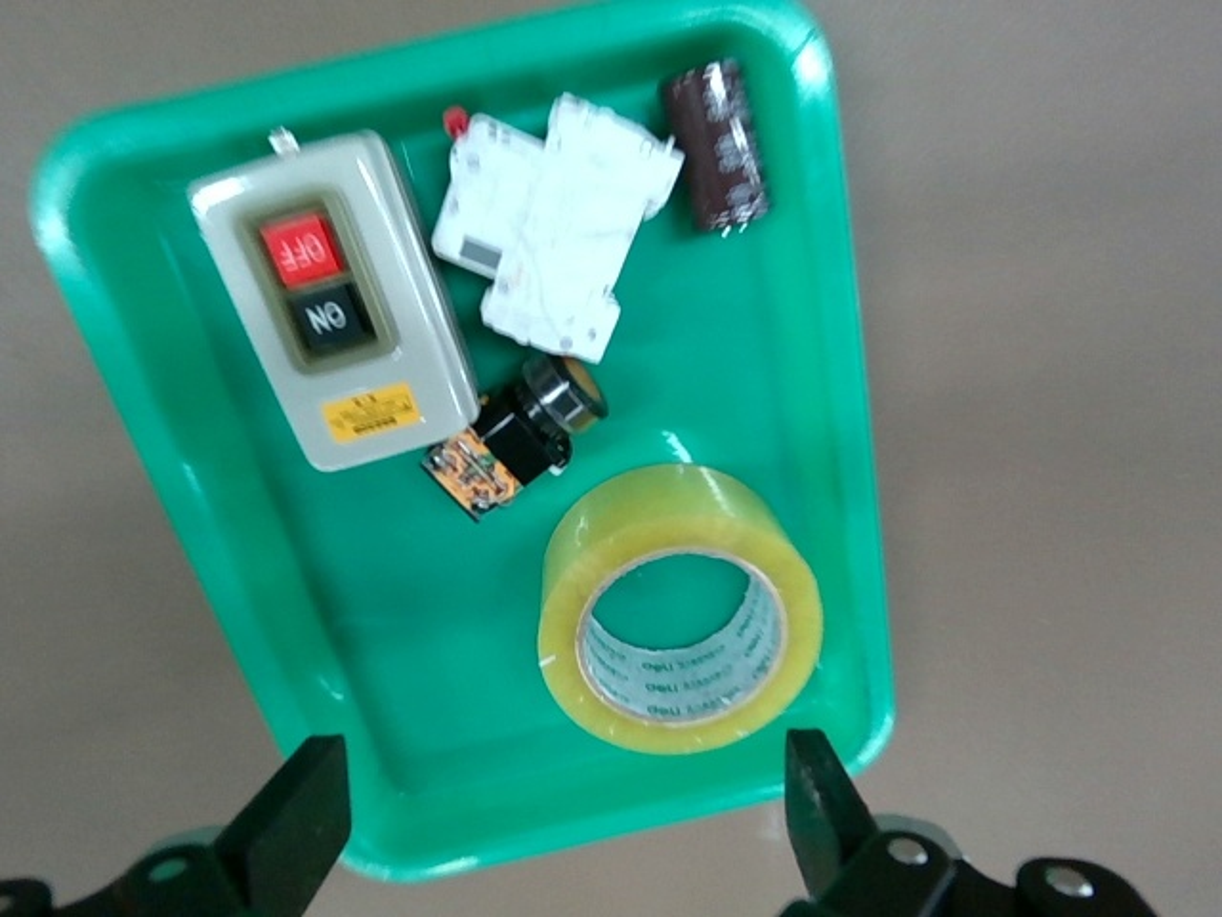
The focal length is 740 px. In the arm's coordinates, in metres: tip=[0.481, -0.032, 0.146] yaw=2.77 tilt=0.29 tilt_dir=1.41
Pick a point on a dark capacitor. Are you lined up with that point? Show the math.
Dark capacitor: at (716, 146)
Going straight down, the gripper lands at: (567, 479)
Offset right in the picture ≈ 0.054 m
Offset up in the picture ≈ 0.126 m
Picture right, in the arm's axes = (cos(yaw), sin(yaw)) = (cos(2.77), sin(2.77)) = (-0.932, 0.363)
Picture up, in the arm's axes = (-sin(yaw), cos(yaw)) = (-0.363, -0.932)
Move = offset right × picture right + offset up × picture up = 0.054 × (-0.932, 0.363) + 0.126 × (-0.363, -0.932) = (-0.096, -0.098) m
Goal = tip + move = (0.481, -0.032) + (-0.096, -0.098) = (0.385, -0.130) m
Distance to move = √((-0.096)² + (-0.098)²) = 0.137 m
Lined up (within 0.02 m)? 0.137 ≥ 0.02, so no
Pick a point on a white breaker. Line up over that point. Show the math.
White breaker: at (552, 214)
Going straight down, the gripper lands at: (567, 479)
Offset right in the picture ≈ -0.001 m
Offset up in the picture ≈ 0.107 m
Picture right, in the arm's axes = (cos(yaw), sin(yaw)) = (cos(2.77), sin(2.77)) = (-0.932, 0.363)
Picture up, in the arm's axes = (-sin(yaw), cos(yaw)) = (-0.363, -0.932)
Move = offset right × picture right + offset up × picture up = -0.001 × (-0.932, 0.363) + 0.107 × (-0.363, -0.932) = (-0.038, -0.100) m
Goal = tip + move = (0.481, -0.032) + (-0.038, -0.100) = (0.443, -0.132) m
Distance to move = √((-0.038)² + (-0.100)²) = 0.107 m
Lined up to begin with (within 0.02 m)? 0.107 ≥ 0.02, so no
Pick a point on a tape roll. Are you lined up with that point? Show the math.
Tape roll: at (682, 608)
Going straight down, the gripper lands at: (567, 479)
Offset right in the picture ≈ 0.049 m
Offset up in the picture ≈ -0.067 m
Picture right, in the arm's axes = (cos(yaw), sin(yaw)) = (cos(2.77), sin(2.77)) = (-0.932, 0.363)
Picture up, in the arm's axes = (-sin(yaw), cos(yaw)) = (-0.363, -0.932)
Move = offset right × picture right + offset up × picture up = 0.049 × (-0.932, 0.363) + (-0.067) × (-0.363, -0.932) = (-0.021, 0.080) m
Goal = tip + move = (0.481, -0.032) + (-0.021, 0.080) = (0.460, 0.048) m
Distance to move = √((-0.021)² + 0.080²) = 0.083 m
Lined up (within 0.02 m)? 0.083 ≥ 0.02, so no
